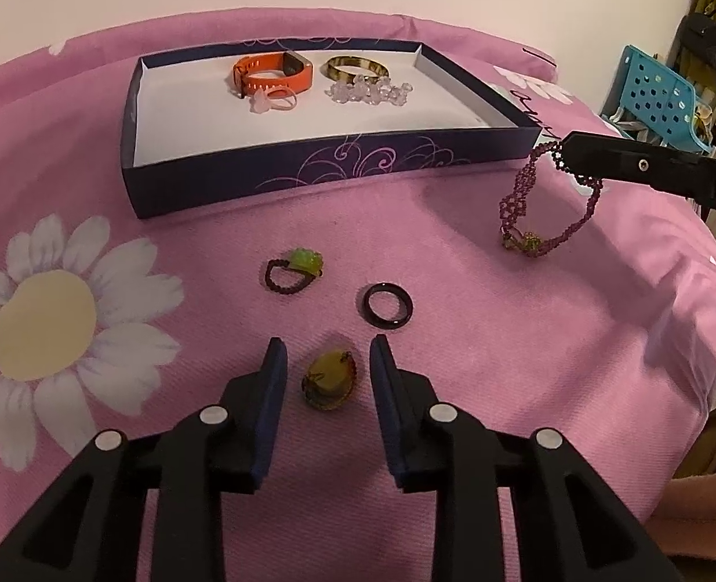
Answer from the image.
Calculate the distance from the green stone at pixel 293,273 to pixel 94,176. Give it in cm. 14.2
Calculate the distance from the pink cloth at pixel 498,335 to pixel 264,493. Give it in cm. 11.9
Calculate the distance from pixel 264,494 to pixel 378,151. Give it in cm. 17.7
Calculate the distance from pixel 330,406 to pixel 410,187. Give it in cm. 14.0
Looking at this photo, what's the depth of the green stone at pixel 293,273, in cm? 15.5
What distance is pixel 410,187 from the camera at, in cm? 20.7
